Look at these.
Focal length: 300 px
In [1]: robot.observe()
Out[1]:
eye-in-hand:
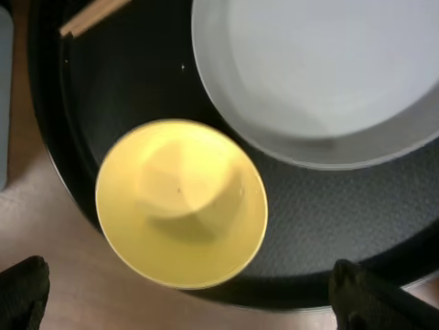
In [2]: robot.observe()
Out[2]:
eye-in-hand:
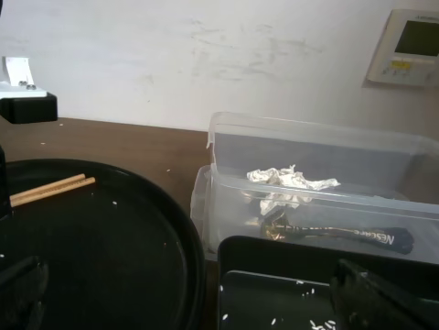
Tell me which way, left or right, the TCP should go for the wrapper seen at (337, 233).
Looks like right.
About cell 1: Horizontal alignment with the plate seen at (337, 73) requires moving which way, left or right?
My answer: right.
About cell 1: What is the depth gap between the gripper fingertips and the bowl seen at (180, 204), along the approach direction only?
Approx. 0.143 meters.
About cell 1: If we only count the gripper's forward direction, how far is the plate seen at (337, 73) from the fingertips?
0.144 meters forward.
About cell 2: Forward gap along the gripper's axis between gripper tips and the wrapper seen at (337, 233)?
0.173 meters or so.
